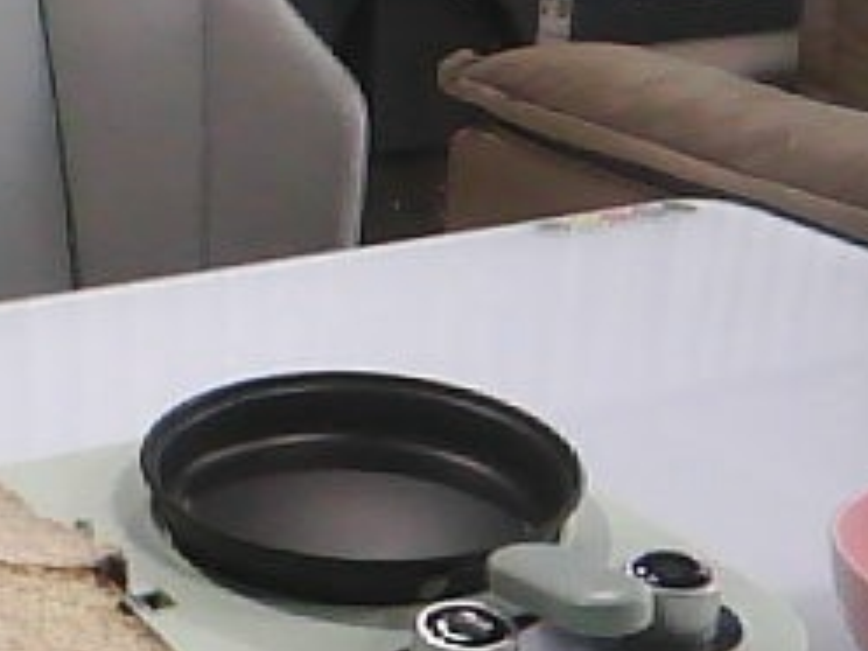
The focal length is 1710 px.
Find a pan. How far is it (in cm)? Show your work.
Location: (320, 484)
Edge pixels: (152, 488), (579, 488)
Span in the image = 579 - 152 = 427 px
True span ≈ 15.9 cm
Depth = focal length × true span / span in the image = 1710 × 15.9 / 427 = 63.7 cm
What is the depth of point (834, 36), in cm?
196.1
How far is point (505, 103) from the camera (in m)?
1.997
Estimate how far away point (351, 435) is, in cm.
70.4
